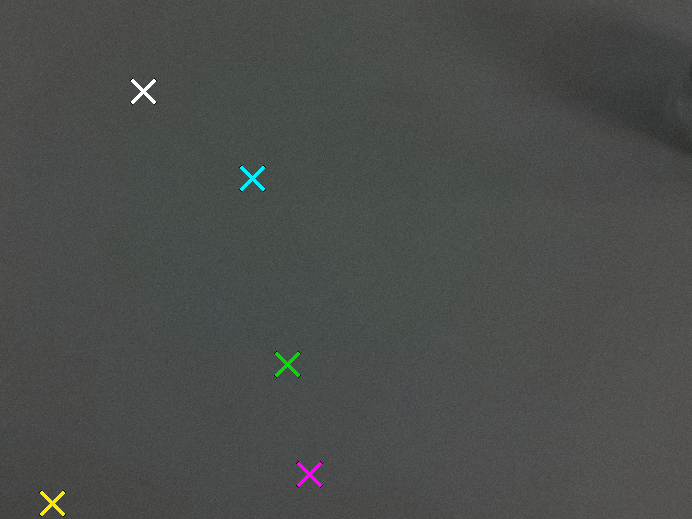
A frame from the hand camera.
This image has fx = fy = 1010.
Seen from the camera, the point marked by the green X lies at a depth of 356 mm.
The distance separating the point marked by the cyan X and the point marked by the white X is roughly 70 mm.
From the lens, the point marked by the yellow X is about 324 mm away.
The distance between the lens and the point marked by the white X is 435 mm.
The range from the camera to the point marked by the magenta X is 331 mm.
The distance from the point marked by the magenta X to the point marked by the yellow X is 81 mm.
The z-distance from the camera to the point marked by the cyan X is 407 mm.
